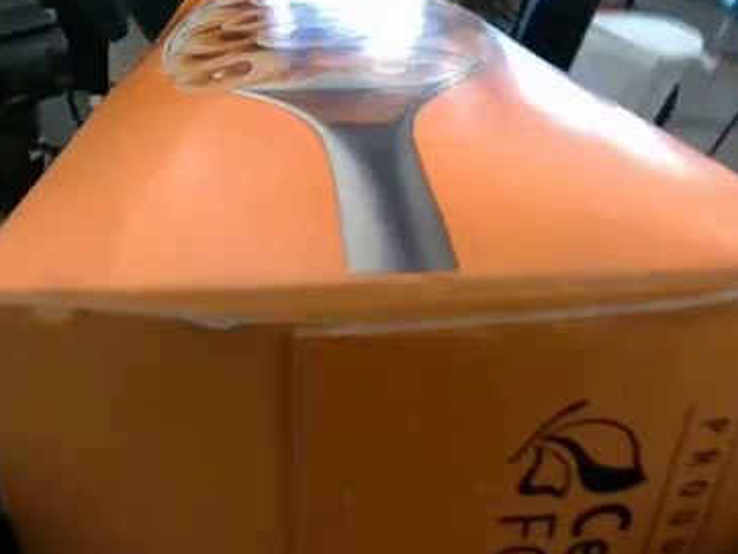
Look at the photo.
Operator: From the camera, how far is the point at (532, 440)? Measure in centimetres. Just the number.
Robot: 4.9
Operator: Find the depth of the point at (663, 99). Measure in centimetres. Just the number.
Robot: 256.9
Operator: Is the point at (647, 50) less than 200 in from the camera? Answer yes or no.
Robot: yes
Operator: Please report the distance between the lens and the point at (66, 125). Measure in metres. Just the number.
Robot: 0.599
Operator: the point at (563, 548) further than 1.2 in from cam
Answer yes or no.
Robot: yes
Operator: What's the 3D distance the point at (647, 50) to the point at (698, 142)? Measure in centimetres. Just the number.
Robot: 120.7
